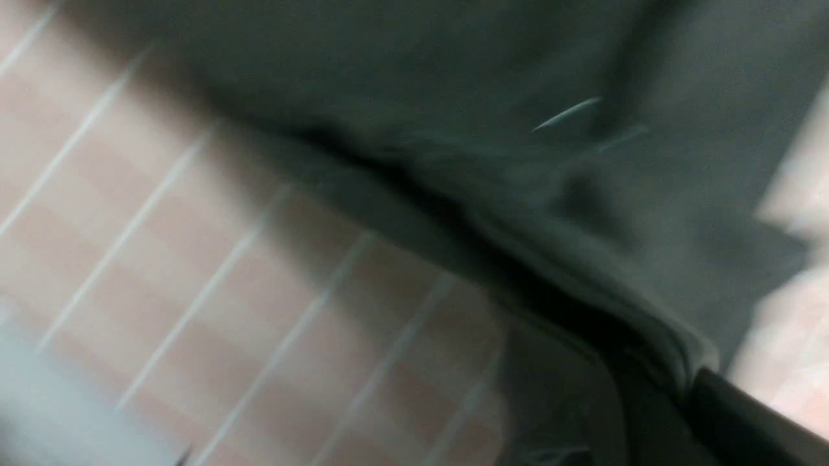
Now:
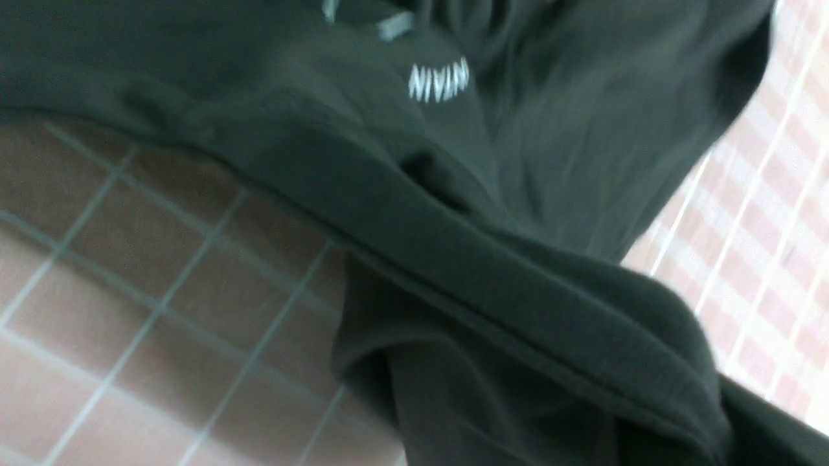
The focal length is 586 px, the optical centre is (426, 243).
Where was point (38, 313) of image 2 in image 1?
[365, 270]
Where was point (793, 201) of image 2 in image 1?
out of view
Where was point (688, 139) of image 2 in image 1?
out of view
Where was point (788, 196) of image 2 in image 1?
out of view
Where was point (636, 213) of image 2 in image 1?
out of view
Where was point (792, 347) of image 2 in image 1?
out of view
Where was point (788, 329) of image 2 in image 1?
out of view
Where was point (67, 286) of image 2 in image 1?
[386, 248]
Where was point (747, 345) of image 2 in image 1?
out of view
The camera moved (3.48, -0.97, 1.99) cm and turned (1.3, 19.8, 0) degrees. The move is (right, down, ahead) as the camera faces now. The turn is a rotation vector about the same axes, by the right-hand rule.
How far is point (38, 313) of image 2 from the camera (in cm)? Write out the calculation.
Match in image 1: (365, 270)
Lens distortion: small
With the camera's turn undone = (365, 270) rotated by (-1.3, -19.8, 0) degrees = (143, 287)
Shift in x = 143 - 38 = 105 px
Pixels from centre = 143 - 426 = -283 px
Depth = (focal length × move right - pixels from centre × move ahead) / shift = (586 × 3.48 - (-283) × 1.99) / 105 = (2039.28 - (-563.17)) / 105 = 2602.45 / 105 = 24.8 cm
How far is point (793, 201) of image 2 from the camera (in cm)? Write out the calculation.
Match in image 1: out of view, so can't triangulate
Depth ≈ 46.3 cm
